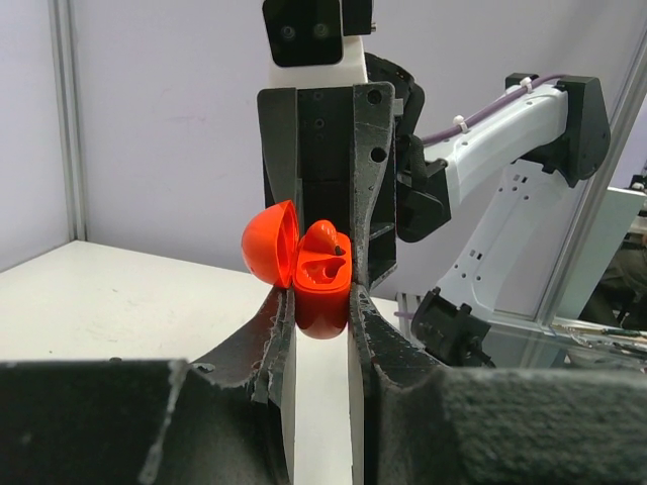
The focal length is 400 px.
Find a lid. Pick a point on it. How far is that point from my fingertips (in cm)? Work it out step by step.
Where the fingertips would meet: at (324, 294), depth ≈ 14.9 cm
Lid: at (269, 243), depth ≈ 13.0 cm
Ahead = object depth - fingertip depth = 13.0 - 14.9 = -1.9 cm
Right of the fingertips ≈ -1.8 cm
Down from the fingertips ≈ -1.9 cm
Straight-line distance = √(ahead² + right² + down²) = √((-1.9)² + (-1.8)² + (-1.9)²) = 3.2 cm
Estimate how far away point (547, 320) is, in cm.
78.9
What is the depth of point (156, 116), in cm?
78.7
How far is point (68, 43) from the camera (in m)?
0.75
